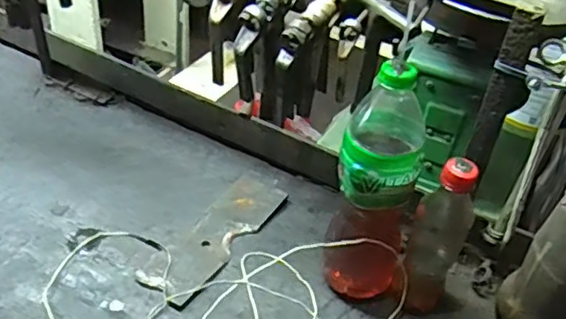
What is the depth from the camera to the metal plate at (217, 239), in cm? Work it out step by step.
Edges: (157, 288), (274, 184)
Real span across the view ≈ 18.6 cm
Span in the image = sqrt((274 - 157)^2 + (288 - 184)^2) = 157 px
Focal length ≈ 600 px
Distance = focal length * real span / span in the image = 600 * 18.6 / 157 = 71.1 cm
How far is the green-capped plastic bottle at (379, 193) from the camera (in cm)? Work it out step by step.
Edges: (396, 60), (358, 299)
Real span across the view ≈ 23.9 cm
Span in the image = sqrt((396 - 358)^2 + (299 - 60)^2) = 242 px
Distance = focal length * real span / span in the image = 600 * 23.9 / 242 = 59.3 cm
